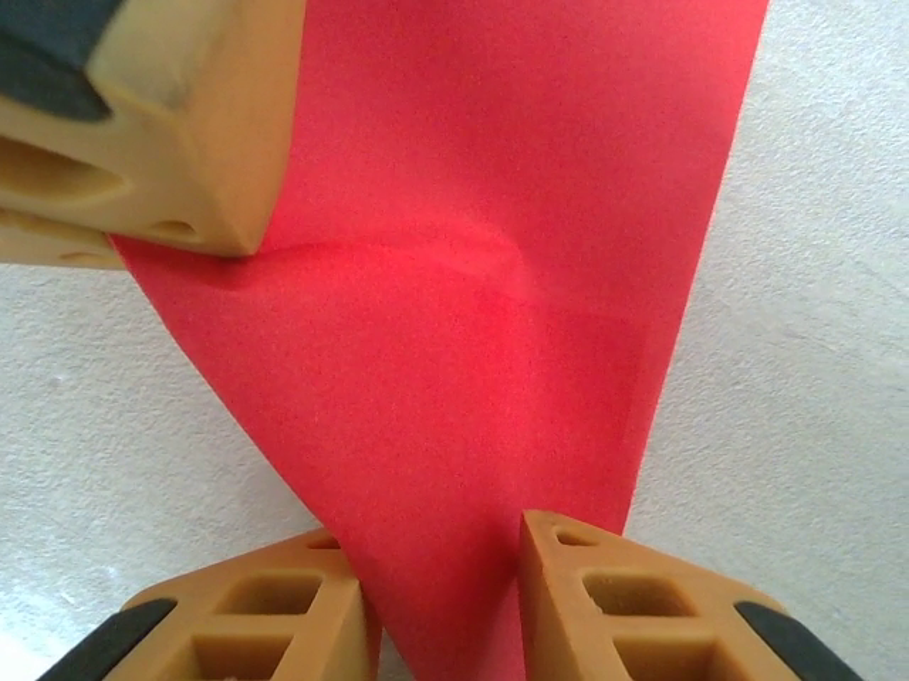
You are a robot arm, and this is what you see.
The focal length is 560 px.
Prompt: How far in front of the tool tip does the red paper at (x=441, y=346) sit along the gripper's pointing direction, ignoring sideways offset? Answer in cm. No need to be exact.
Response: 1 centimetre

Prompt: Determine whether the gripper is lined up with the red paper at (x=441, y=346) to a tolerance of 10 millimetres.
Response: no

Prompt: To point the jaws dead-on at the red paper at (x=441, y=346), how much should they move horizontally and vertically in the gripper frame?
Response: 2 millimetres left, 31 millimetres up

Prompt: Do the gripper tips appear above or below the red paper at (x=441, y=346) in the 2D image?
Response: below

